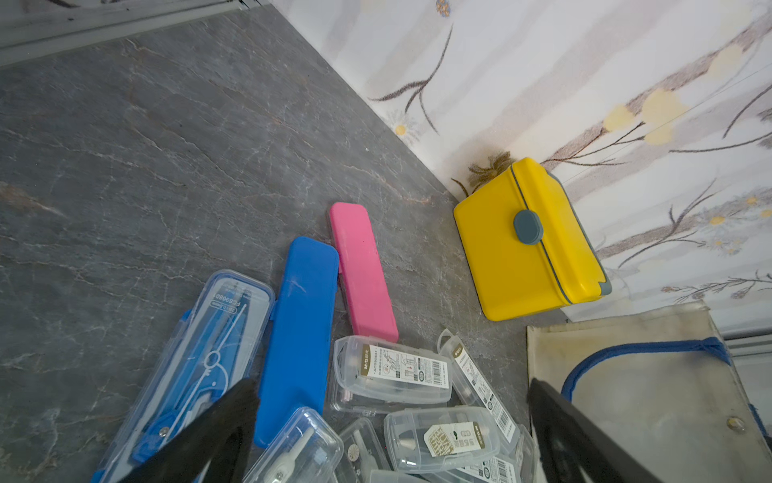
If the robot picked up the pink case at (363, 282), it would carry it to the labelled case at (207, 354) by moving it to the left in the frame.
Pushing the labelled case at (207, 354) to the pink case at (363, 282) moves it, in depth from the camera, farther
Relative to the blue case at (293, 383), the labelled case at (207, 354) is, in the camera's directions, 4.8cm to the left, 3.1cm up and 2.6cm back.
